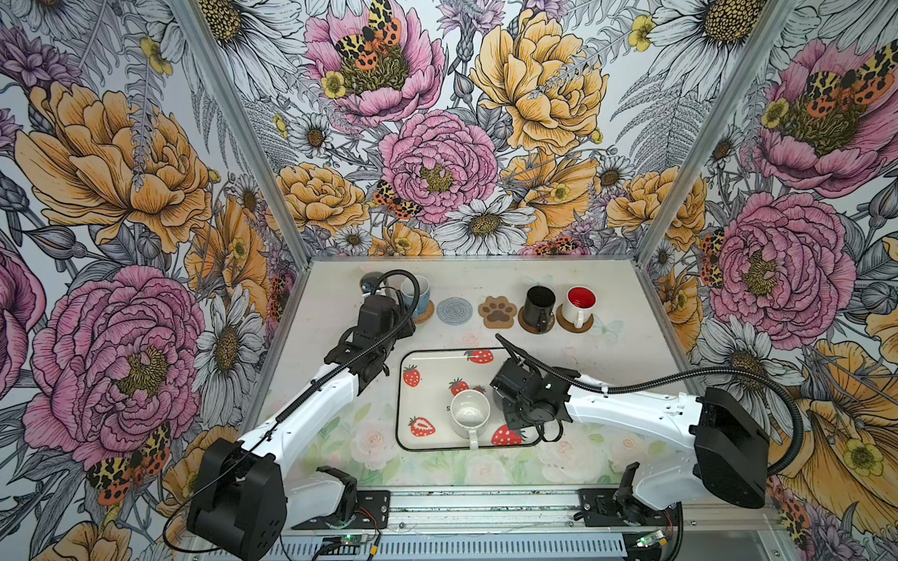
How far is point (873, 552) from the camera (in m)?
0.58
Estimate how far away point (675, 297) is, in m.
1.11
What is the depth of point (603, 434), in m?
0.86
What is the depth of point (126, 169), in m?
0.61
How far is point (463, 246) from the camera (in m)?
1.26
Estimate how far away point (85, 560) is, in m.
0.54
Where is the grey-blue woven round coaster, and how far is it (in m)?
(452, 311), 1.094 m
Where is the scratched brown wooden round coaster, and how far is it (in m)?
(521, 314), 1.075 m
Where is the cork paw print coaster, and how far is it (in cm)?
(497, 312), 109.8 cm
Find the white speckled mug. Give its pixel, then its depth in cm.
(471, 409), 87.9 cm
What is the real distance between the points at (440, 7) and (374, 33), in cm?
15.5
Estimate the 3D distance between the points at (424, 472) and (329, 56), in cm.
97.8
